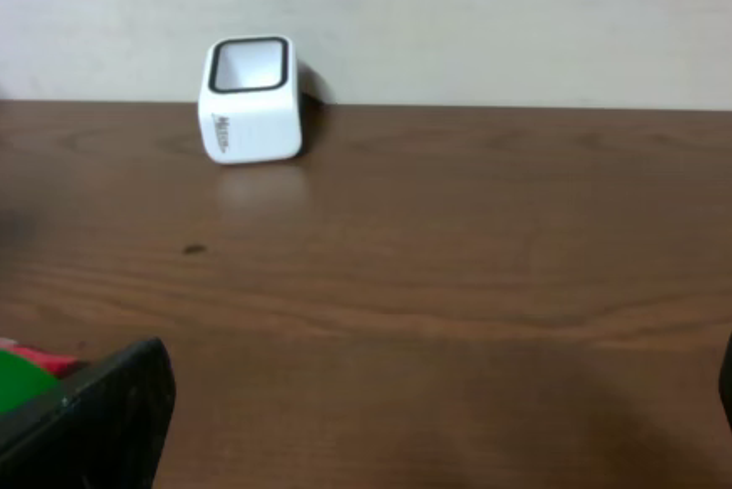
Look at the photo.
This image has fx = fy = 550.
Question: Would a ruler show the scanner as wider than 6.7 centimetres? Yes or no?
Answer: yes

